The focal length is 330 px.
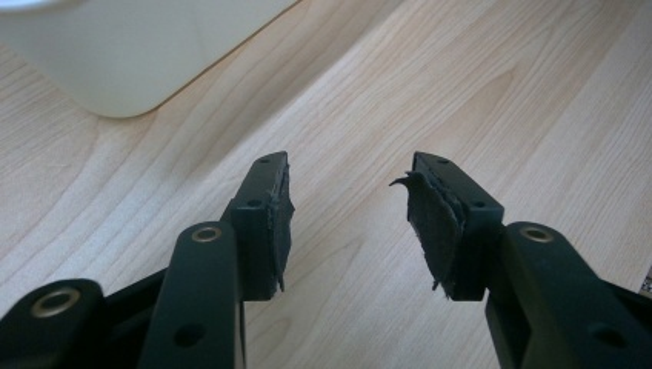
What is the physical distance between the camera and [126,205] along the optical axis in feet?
0.491

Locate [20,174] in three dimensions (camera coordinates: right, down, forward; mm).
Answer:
(-137, -4, 148)

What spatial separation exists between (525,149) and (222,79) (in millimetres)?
171

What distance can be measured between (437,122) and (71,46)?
0.540ft

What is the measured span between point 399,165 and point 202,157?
0.099 m

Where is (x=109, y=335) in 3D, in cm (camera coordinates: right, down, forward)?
(-4.0, 2.8, 6.2)

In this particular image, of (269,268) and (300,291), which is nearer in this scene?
(269,268)

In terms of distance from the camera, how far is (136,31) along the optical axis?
4.69 inches

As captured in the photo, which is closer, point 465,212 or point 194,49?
point 465,212

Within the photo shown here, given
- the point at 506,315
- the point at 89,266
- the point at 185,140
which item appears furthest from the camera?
the point at 185,140

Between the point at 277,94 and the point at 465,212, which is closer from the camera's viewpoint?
the point at 465,212

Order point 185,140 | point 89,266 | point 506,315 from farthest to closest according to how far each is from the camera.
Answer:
point 185,140 → point 89,266 → point 506,315

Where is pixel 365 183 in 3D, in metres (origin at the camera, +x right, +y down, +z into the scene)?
(0.020, 0.000, 0.168)

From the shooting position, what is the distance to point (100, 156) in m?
0.155

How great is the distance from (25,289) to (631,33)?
37.5 centimetres

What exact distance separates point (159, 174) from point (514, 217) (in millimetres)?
179

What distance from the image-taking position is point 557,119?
0.643 feet

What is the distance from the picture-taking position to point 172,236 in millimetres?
148

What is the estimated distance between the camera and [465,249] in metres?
0.080

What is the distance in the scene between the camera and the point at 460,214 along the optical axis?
0.079m

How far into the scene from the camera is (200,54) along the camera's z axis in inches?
6.25

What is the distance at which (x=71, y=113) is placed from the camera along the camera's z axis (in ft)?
0.523

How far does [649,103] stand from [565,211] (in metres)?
0.105
